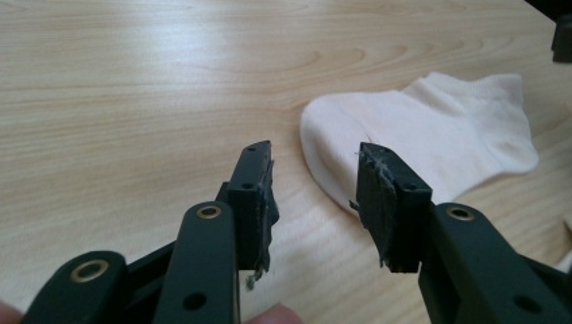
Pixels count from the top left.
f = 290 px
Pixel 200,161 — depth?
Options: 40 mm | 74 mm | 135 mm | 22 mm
135 mm
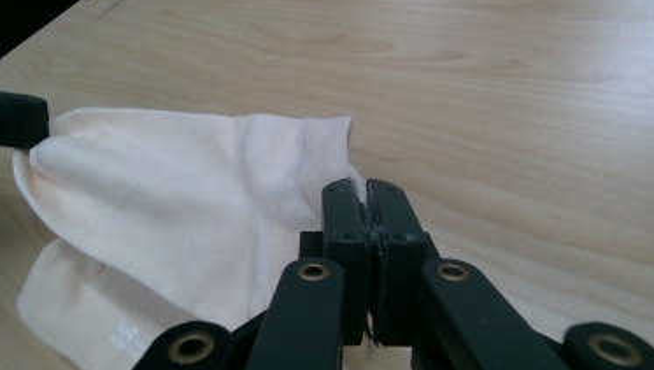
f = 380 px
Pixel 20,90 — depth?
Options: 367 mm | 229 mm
367 mm
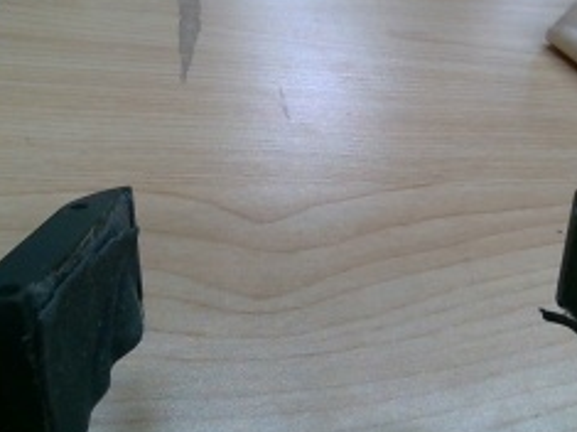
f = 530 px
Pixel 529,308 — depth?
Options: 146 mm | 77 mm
146 mm
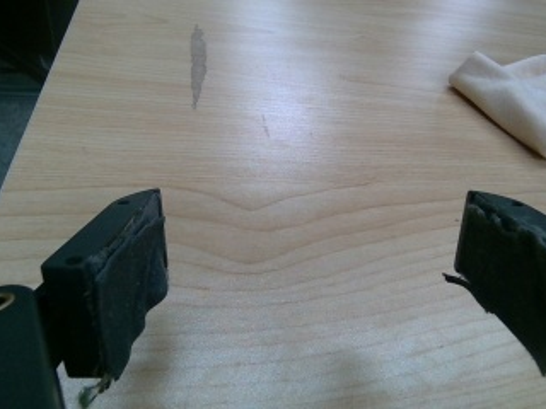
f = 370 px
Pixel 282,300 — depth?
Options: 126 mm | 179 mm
126 mm
